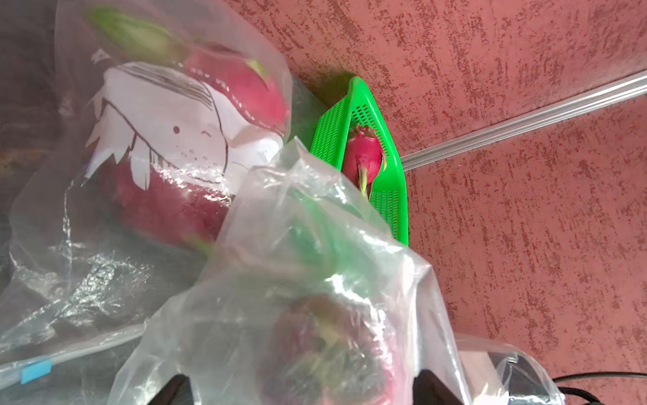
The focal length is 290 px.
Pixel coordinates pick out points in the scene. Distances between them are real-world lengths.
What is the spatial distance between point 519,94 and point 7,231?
86.1 centimetres

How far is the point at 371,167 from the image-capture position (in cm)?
56.1

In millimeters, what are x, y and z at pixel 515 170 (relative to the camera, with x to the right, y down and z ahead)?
(490, -73, 799)

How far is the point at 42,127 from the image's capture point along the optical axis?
196 mm

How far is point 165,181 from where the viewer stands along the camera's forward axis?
7.20 inches

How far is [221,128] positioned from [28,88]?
0.134 m

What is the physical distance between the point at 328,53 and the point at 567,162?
2.077 ft

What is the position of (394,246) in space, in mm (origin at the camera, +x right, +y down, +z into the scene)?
(33, 20, 142)

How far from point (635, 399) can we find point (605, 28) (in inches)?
25.79

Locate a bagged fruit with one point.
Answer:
[331,367]

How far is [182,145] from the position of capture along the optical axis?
18.8cm

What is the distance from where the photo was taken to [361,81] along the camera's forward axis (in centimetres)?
56.2

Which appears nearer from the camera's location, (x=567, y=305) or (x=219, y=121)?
(x=219, y=121)

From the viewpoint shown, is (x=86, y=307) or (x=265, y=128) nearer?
(x=86, y=307)

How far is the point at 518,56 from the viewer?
0.588 metres

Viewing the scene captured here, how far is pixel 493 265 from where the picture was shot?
0.773 meters

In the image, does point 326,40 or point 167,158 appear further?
point 326,40

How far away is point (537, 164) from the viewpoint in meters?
0.778

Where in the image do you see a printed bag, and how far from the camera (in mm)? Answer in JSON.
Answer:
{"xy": [168, 142], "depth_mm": 181}
